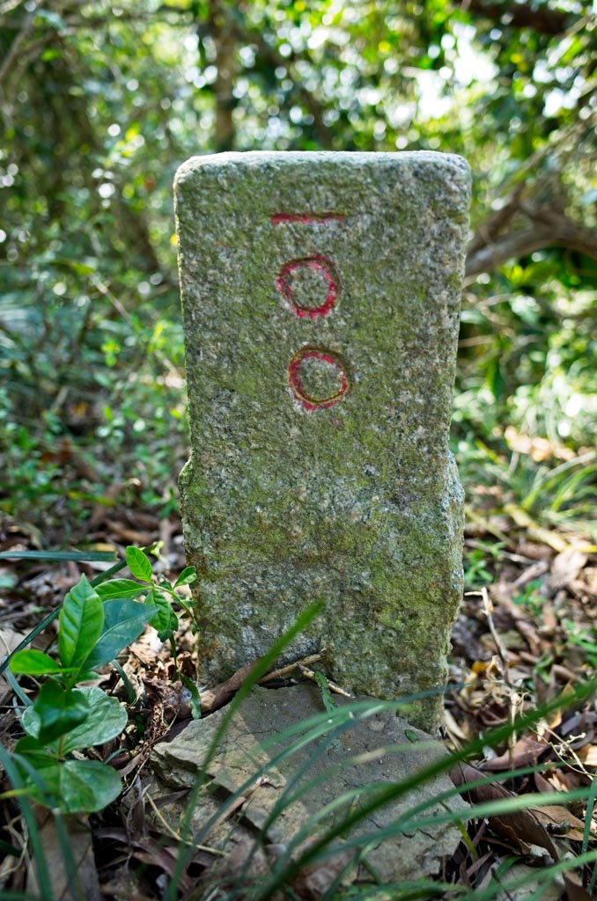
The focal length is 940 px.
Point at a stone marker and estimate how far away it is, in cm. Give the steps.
Position in the image: (324, 409)
Endpoints: (314, 157), (346, 688)
Size in the image = sqrt((346 - 314)^2 + (688 - 157)^2) = 532 px
True size: about 41.5 cm
Distance = focal length * true size / size in the image = 940 * 41.5 / 532 = 73.3 cm
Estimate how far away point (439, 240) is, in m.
0.688
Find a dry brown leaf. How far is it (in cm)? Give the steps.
Position in the image: (504, 823)
Endpoints: (454, 766), (556, 859)
Size in the image = sqrt((556 - 454)^2 + (859 - 766)^2) = 138 px
True size: about 10.8 cm
Distance = focal length * true size / size in the image = 940 * 10.8 / 138 = 73.6 cm
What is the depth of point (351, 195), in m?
0.684
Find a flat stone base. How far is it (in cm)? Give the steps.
Position in the image: (311, 791)
Endpoints: (154, 764), (465, 818)
Size in the image = sqrt((465 - 154)^2 + (818 - 764)^2) = 316 px
True size: about 23.3 cm
Distance = focal length * true size / size in the image = 940 * 23.3 / 316 = 69.3 cm
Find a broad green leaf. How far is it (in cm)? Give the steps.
Position in the image: (75, 786)
Endpoints: (25, 780), (121, 788)
Size in the image = sqrt((121 - 25)^2 + (788 - 780)^2) = 96 px
True size: about 6.6 cm
Distance = focal length * true size / size in the image = 940 * 6.6 / 96 = 64.6 cm
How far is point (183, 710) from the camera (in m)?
0.796
